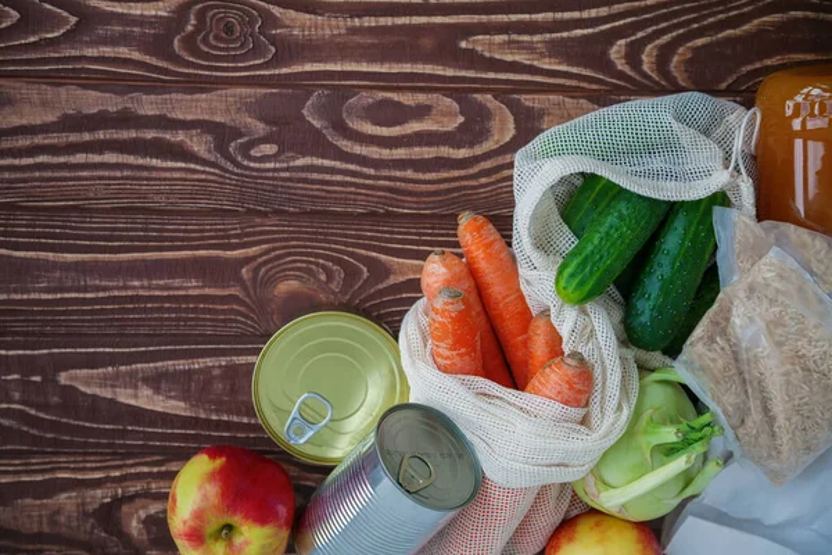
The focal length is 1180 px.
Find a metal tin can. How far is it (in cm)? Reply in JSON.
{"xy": [326, 385], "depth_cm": 78.4}
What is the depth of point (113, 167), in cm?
78.8
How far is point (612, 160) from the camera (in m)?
0.74
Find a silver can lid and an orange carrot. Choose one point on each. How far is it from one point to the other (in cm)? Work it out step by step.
Silver can lid: at (427, 457), depth ≈ 70.2 cm
Orange carrot: at (498, 289), depth ≈ 75.5 cm
Offset in the image plane ≈ 10.9 cm
Depth offset = 75.5 − 70.2 = 5.3 cm
Distance = √(offset in the image plane² + depth offset²) = √(10.9² + 5.3²) = 12.1 cm
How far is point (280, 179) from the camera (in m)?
0.79
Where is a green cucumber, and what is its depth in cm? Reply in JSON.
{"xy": [671, 274], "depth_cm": 71.8}
